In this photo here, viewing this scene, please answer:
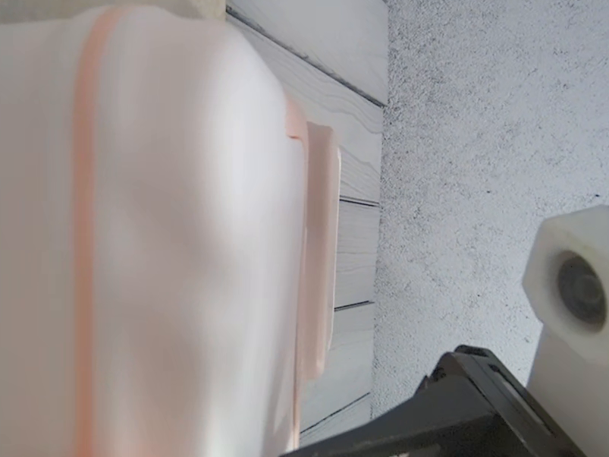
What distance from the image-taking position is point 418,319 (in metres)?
0.74

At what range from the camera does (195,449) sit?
10.2 cm

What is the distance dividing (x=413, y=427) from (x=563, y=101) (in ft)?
2.00

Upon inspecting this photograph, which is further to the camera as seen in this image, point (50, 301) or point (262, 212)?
point (262, 212)

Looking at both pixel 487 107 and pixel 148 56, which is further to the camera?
pixel 487 107

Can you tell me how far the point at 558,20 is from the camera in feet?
2.21

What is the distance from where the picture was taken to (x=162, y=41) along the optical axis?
9.5 centimetres

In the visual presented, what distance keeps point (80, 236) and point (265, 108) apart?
0.172 ft

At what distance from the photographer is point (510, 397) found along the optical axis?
197 millimetres

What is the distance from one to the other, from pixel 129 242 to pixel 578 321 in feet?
0.42

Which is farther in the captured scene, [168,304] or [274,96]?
[274,96]

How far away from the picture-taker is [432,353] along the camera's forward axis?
2.426 ft

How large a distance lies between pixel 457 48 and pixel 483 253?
24.9 cm

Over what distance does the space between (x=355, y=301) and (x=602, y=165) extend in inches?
12.94

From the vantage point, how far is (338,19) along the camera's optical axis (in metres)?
0.68

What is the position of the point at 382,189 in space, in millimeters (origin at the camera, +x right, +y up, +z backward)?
(100, 50, -728)

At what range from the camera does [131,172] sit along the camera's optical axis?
0.09m

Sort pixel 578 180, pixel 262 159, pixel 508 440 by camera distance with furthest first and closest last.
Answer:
pixel 578 180, pixel 508 440, pixel 262 159

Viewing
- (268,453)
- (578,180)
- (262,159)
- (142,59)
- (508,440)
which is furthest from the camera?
(578,180)

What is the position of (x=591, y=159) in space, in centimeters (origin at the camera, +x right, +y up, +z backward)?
(33.3, 7.9, -68.4)

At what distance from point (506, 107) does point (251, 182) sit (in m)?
0.65

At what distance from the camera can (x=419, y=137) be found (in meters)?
0.71

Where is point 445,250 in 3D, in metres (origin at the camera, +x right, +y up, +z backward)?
(0.178, -0.027, -0.723)
